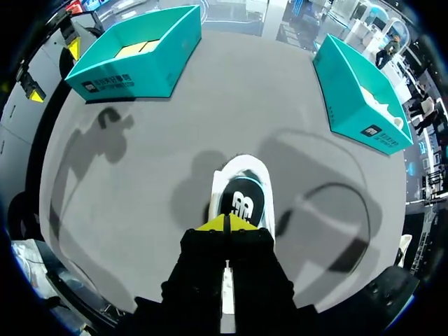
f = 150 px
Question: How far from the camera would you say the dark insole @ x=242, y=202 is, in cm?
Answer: Around 19.2 cm.

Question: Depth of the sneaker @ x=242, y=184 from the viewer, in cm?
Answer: Roughly 18.3 cm from the viewpoint.

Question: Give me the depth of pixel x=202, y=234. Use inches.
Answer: Approximately 3.1 in.

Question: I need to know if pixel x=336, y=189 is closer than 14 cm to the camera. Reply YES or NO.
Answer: NO

